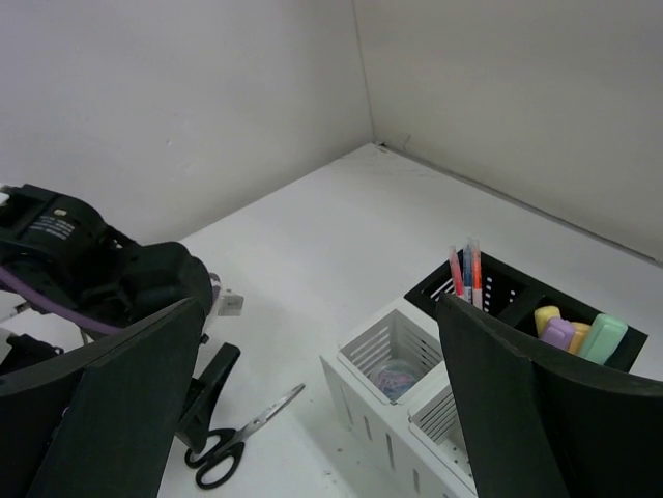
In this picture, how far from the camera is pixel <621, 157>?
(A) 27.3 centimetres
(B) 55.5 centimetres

(B)

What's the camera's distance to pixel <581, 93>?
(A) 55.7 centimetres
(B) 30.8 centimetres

(A)

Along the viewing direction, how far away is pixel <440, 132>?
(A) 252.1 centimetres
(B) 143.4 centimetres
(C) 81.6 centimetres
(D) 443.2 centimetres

(C)

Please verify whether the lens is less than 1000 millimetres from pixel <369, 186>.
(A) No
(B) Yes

(B)

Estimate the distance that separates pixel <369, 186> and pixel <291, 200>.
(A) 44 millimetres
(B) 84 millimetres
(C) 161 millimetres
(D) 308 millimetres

(C)

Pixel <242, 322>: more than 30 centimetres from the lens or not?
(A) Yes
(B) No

(A)

